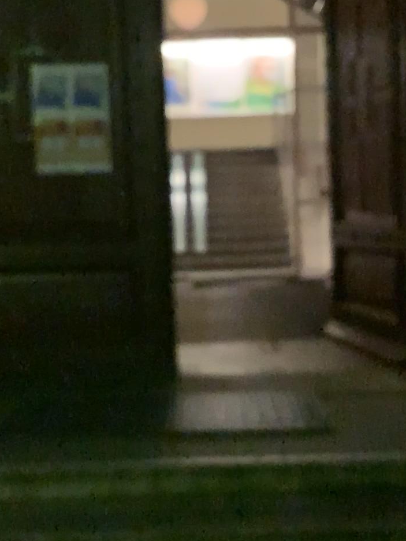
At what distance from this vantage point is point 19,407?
187 inches

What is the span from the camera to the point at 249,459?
13.1 feet

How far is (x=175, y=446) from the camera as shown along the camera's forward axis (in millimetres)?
4142

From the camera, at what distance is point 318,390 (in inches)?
193
